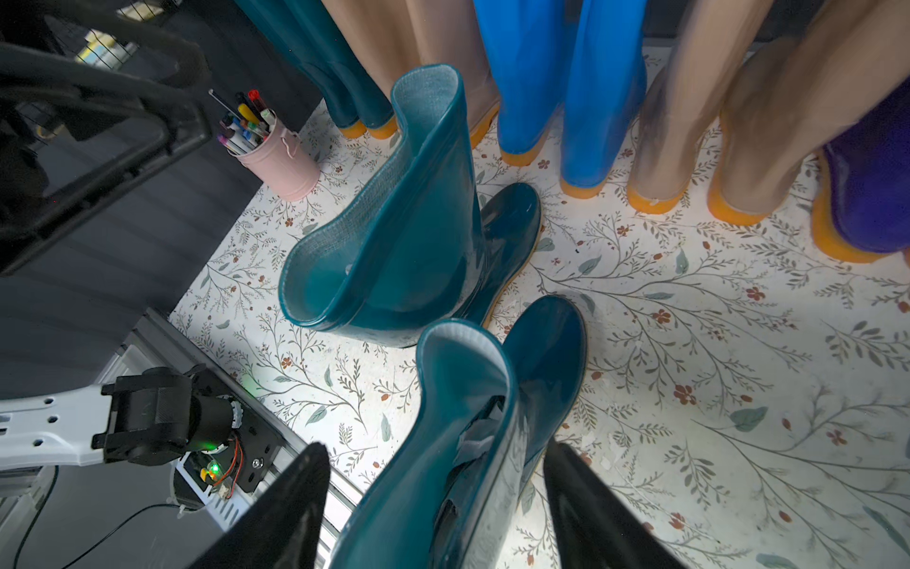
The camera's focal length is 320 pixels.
Q1. To push the corner beige boot near (x=687, y=91) out of the shot without it ever being centred, should the camera turn right or left?
A1. left

Q2. Which piece, left or right, would the dark teal glossy rubber boot near (x=415, y=259) land in if the picture were sliced top to bottom at a point between the dark teal glossy rubber boot near (x=415, y=259) and the corner beige boot near (x=687, y=91)?
A2. left

